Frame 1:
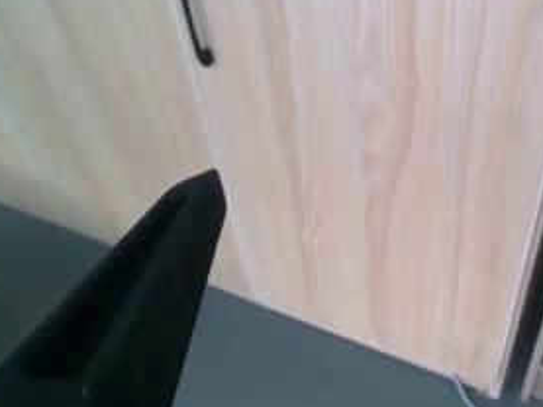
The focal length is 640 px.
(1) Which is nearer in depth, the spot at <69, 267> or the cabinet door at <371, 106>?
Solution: The cabinet door at <371, 106>, by the look of it.
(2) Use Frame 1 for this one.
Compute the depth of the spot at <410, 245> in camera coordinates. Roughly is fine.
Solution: It's roughly 82 cm from the lens.
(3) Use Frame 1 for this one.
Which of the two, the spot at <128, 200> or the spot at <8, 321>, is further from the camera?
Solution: That's the spot at <8, 321>.
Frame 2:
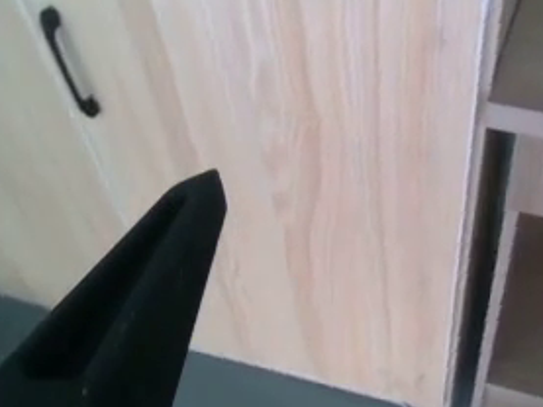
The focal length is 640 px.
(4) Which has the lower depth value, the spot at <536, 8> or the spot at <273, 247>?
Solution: The spot at <536, 8>, it seems.
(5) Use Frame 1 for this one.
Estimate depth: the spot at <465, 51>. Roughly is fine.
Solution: Its depth is about 58 cm.
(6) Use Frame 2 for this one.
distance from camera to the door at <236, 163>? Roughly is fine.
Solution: About 71 cm.
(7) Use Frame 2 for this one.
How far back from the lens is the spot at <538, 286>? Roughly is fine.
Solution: About 101 cm.
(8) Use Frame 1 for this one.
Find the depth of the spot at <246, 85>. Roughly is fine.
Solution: Maybe 77 cm.
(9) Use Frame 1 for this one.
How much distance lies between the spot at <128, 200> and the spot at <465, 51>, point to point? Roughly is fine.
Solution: Looks like 70 cm.
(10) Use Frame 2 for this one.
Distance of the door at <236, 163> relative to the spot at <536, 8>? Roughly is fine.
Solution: About 35 cm.
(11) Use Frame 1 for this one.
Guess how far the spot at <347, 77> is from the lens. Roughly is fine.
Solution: That's 68 cm.
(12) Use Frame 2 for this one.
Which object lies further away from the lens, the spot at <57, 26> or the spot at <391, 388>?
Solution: It's the spot at <391, 388>.
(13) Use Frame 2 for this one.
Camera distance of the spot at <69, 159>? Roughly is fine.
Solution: About 84 cm from the camera.
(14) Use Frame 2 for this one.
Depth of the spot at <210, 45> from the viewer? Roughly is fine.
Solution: Roughly 61 cm.
